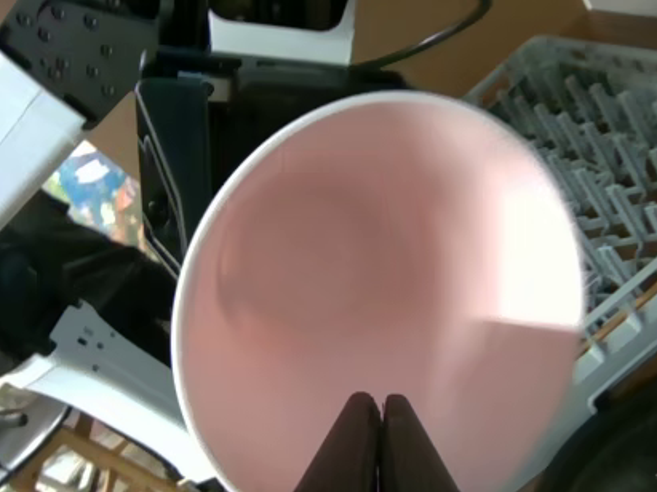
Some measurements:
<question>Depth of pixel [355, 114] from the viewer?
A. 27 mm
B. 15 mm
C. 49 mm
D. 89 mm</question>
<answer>D.</answer>
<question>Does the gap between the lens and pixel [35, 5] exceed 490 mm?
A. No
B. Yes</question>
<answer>A.</answer>
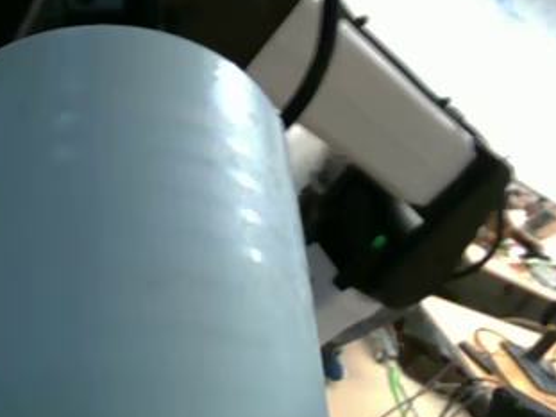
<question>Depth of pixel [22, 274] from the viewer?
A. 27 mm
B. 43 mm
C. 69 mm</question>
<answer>C.</answer>
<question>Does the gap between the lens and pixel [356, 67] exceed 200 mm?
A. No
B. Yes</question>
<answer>B.</answer>
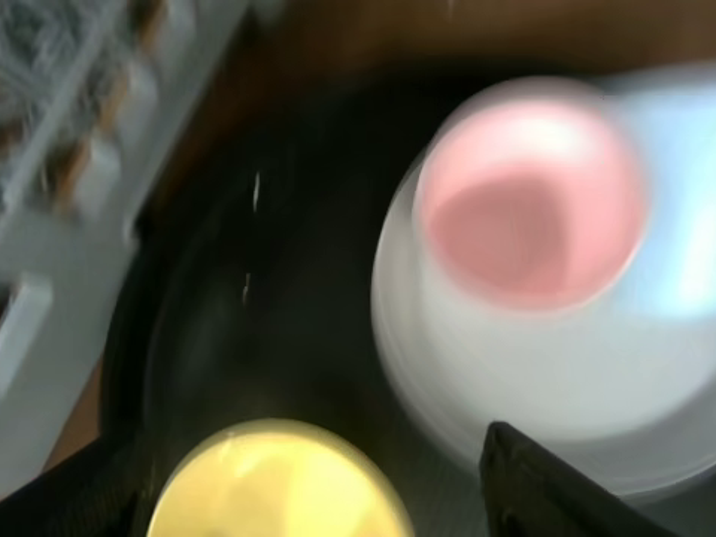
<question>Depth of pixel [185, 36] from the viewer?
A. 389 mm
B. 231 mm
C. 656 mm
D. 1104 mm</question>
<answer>B.</answer>
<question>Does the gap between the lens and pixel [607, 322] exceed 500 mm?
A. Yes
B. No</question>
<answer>B.</answer>
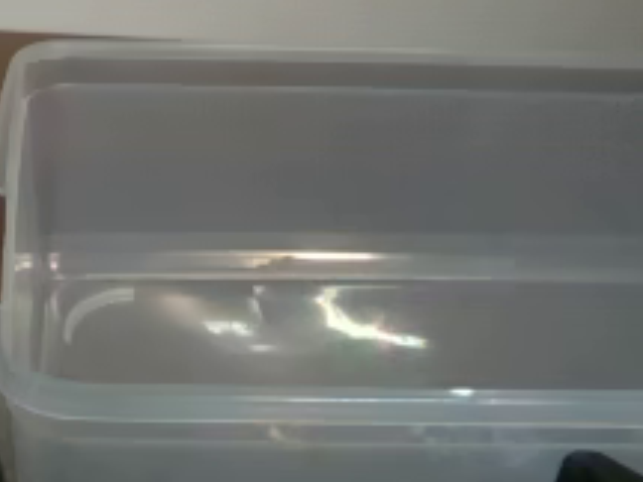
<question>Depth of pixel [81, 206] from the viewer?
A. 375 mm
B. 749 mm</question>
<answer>A.</answer>
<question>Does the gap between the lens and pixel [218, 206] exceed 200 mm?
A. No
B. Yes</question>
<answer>B.</answer>
